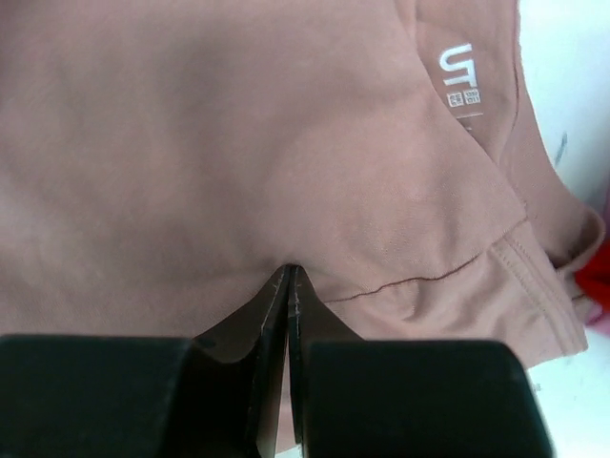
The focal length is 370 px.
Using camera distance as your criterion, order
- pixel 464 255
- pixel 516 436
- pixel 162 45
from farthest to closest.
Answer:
pixel 464 255 → pixel 162 45 → pixel 516 436

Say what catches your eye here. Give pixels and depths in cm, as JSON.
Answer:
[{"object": "cloth", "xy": [191, 143], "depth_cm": 13.3}, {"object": "white neck label", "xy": [457, 72], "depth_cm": 13.3}]

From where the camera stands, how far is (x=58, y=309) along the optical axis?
0.457 ft

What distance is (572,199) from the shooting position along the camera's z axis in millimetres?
154

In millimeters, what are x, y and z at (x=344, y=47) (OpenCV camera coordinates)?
(13, -64, 127)

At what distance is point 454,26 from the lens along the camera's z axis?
0.425 feet

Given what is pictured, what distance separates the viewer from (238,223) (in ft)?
0.460

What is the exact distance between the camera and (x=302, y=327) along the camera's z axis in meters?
0.086

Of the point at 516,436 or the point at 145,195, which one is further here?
the point at 145,195

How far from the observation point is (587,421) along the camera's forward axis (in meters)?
0.213

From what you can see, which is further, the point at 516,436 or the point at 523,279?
the point at 523,279

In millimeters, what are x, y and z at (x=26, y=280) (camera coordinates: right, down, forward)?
(-101, 16, 134)

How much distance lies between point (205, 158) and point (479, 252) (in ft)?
0.367

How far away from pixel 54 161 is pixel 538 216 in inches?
7.36

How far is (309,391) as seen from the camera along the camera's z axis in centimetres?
3.2

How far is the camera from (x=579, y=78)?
0.482 ft

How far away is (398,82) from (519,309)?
0.108 metres

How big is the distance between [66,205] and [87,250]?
0.018 meters
